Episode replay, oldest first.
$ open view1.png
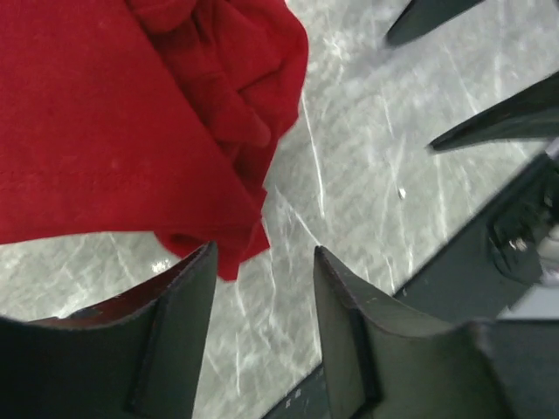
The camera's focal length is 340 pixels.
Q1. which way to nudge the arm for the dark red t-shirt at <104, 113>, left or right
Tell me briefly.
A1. The lateral correction needed for the dark red t-shirt at <104, 113> is to the left.

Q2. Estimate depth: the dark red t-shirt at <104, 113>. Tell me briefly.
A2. The camera is separated from the dark red t-shirt at <104, 113> by 0.141 meters.

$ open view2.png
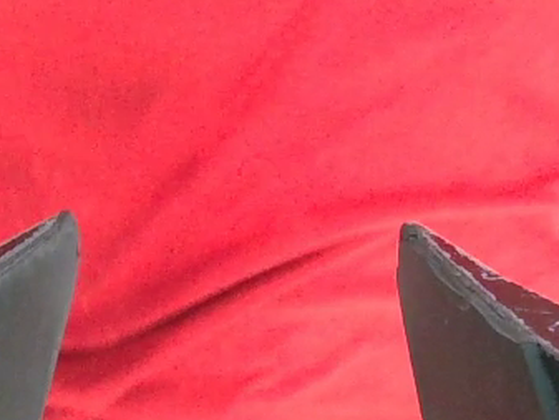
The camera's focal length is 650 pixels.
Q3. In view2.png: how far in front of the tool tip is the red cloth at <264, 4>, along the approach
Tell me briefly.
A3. The approach-axis offset between the TCP and the red cloth at <264, 4> is 0.143 meters.

